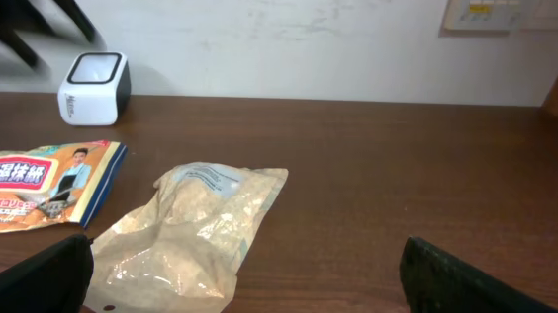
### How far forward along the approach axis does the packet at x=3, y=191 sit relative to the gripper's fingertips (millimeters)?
199 millimeters

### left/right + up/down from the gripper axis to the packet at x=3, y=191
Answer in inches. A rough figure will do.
10 inches to the left, 5 inches down

